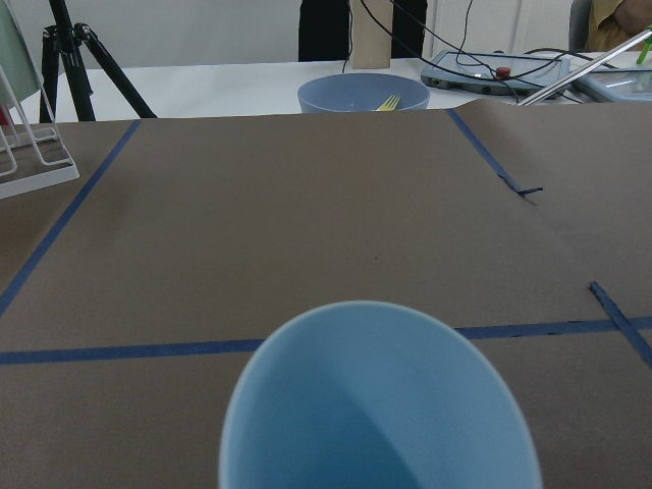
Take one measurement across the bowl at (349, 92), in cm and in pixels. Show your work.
True span ≈ 19.6 cm
Opposite edges: (297, 94), (429, 90)
Apparent span = √((429 − 297)² + (94 − 90)²) = 132 px
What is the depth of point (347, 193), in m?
0.436
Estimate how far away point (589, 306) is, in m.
0.308
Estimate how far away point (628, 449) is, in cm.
22.5
